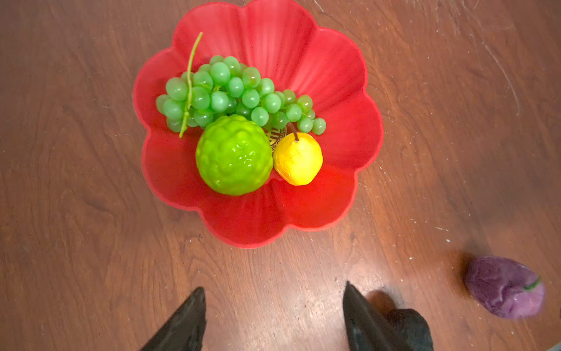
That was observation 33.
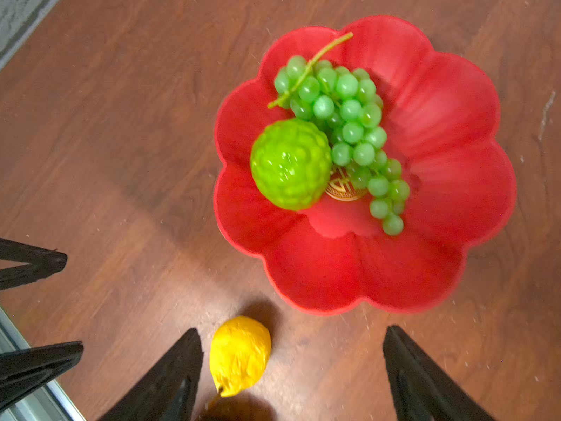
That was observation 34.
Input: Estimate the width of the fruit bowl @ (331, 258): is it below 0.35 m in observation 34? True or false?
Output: True.
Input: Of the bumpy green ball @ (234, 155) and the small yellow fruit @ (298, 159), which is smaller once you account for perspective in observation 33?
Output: The small yellow fruit.
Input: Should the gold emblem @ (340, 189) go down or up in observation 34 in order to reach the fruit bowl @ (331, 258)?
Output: Down.
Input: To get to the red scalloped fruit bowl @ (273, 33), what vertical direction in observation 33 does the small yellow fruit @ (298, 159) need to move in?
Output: Up.
